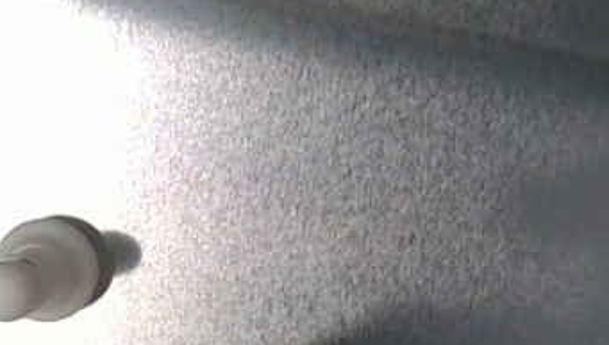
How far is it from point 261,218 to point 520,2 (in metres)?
0.053

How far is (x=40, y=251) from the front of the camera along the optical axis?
0.111m

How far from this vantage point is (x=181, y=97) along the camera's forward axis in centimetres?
12.2

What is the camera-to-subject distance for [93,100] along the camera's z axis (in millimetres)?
122

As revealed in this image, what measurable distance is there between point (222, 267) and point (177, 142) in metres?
0.021

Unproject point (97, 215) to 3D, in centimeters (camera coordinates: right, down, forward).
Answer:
(-3.3, 0.7, 12.2)

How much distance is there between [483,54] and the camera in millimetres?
124

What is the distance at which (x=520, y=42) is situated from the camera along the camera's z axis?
0.406 feet

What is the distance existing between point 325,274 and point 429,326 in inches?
0.76

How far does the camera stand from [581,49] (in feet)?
0.407

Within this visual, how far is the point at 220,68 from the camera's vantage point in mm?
122

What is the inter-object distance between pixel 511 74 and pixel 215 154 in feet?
0.161

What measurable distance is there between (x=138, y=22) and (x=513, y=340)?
79 millimetres

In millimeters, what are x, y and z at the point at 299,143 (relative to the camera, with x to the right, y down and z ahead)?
(-1, -4, 123)

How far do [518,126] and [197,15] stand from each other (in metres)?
0.054

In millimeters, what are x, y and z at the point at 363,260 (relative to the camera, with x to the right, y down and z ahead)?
(10, 14, 124)

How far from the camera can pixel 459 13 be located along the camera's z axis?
123 mm

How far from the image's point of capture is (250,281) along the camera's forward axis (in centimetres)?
12.4
